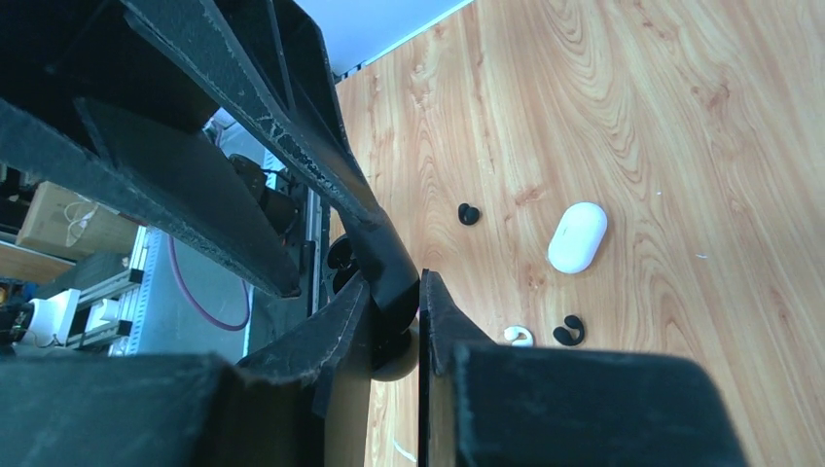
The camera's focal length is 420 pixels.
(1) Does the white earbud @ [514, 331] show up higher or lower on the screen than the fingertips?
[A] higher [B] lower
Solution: B
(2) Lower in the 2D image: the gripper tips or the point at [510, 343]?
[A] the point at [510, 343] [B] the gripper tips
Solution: A
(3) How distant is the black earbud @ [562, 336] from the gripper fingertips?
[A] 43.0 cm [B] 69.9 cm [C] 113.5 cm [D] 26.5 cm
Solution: D
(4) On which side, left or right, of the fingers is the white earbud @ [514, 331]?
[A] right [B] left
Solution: A
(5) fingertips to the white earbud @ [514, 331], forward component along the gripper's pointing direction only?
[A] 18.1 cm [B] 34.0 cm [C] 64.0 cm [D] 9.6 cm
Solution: D
